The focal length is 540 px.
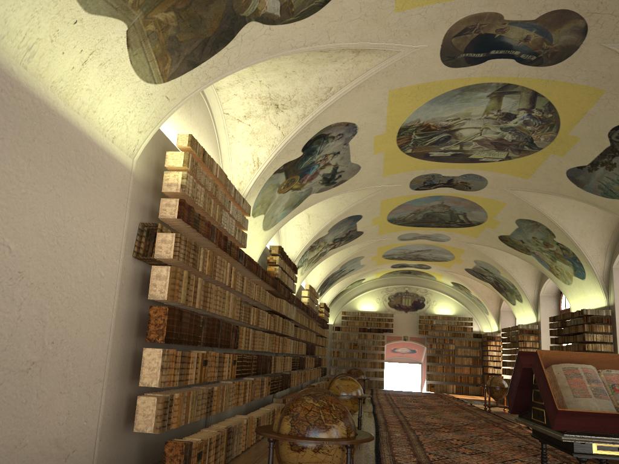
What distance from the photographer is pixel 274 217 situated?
14.2 m

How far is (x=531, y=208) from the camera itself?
1761 cm

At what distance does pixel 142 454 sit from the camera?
26.0 feet

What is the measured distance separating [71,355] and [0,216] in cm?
186

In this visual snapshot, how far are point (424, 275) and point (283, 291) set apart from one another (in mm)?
21016

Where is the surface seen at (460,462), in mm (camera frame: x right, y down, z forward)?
(2771, 4041, 9848)

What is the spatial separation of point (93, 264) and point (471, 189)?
46.0 ft

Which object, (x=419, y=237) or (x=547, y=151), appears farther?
(x=419, y=237)

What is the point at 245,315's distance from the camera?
1131cm

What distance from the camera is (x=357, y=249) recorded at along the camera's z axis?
25.6 metres

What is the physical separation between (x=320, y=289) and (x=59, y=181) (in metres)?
22.9

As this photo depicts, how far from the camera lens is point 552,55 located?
390 inches

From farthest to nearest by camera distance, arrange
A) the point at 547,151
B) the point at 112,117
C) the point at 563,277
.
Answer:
1. the point at 563,277
2. the point at 547,151
3. the point at 112,117

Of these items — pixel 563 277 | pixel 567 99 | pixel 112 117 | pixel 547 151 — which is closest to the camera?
pixel 112 117

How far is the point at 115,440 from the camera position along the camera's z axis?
278 inches

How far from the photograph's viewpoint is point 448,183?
57.0 feet

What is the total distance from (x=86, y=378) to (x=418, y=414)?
14.7m

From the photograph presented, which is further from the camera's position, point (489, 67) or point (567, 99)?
point (567, 99)

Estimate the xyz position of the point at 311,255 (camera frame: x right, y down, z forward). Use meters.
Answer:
(0.06, 0.51, 20.88)

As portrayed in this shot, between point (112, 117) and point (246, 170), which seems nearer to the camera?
point (112, 117)

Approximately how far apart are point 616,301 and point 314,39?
14.5 meters

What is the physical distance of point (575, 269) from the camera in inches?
761

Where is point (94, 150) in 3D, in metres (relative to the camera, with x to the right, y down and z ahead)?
(-2.45, -1.05, 6.12)
